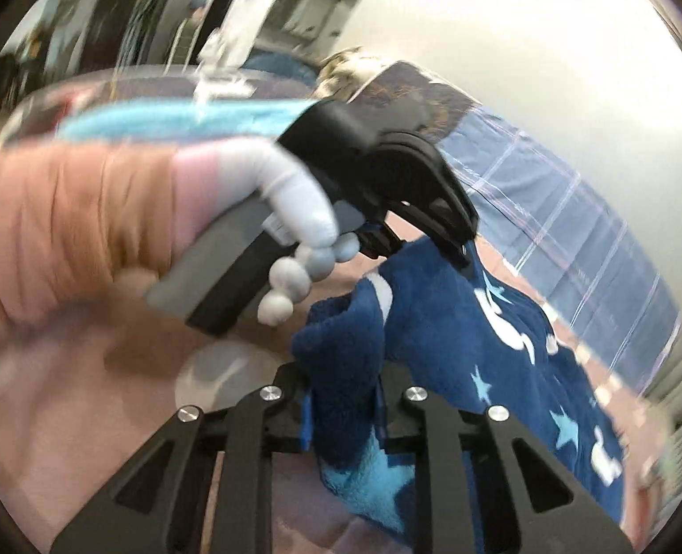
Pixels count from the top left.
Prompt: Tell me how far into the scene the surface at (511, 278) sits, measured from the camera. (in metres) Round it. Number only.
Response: 0.65

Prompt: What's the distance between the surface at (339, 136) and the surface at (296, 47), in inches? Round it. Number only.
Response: 142

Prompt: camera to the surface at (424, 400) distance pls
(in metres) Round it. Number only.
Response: 0.07

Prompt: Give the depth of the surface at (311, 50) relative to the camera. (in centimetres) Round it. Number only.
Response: 240

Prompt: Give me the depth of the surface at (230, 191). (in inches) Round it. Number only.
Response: 4

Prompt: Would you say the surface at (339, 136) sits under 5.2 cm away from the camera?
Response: no

